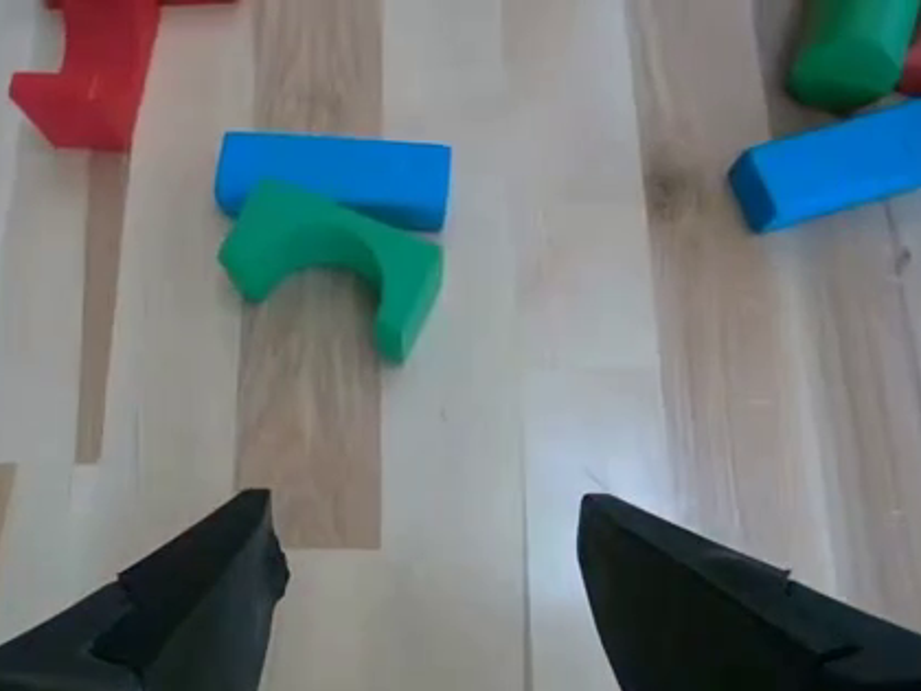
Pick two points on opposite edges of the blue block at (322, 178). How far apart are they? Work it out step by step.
Real span ≈ 7.6 cm
Opposite edges: (216, 170), (450, 189)
Apparent span = √((450 - 216)² + (189 - 170)²) = 235 px
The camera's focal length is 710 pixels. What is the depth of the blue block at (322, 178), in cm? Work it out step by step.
Distance from the camera = focal length · real span / apparent span = 710 · 7.6 / 235 = 23.0 cm
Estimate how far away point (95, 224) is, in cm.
24.8
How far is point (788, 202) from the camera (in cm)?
21.5
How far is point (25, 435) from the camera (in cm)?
23.1
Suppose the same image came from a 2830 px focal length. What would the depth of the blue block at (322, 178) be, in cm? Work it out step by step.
Distance from the camera = focal length · real span / apparent span = 2830 · 7.6 / 235 = 91.5 cm
